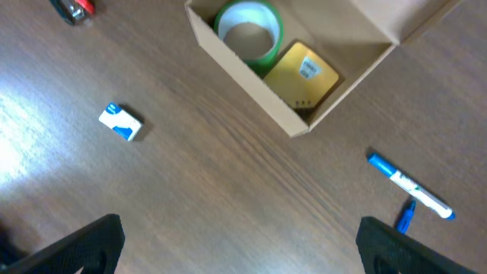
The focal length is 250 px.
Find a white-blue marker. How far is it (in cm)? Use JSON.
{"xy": [431, 202], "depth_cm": 33.6}
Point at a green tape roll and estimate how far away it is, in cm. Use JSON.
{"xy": [242, 11], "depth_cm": 32.7}
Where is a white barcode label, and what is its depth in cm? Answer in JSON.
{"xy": [310, 69], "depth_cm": 34.5}
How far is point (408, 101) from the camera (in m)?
0.36
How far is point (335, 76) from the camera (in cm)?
34.7
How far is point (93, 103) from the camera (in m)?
0.36
